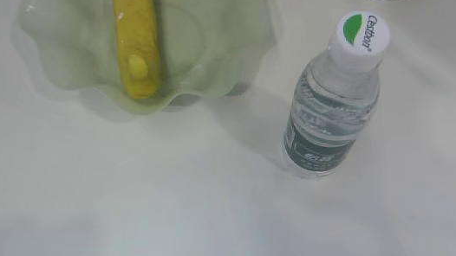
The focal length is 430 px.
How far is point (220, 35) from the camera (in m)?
0.44
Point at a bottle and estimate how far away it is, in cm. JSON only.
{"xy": [337, 87], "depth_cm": 26.9}
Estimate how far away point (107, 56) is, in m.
0.43
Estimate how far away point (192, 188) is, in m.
0.39
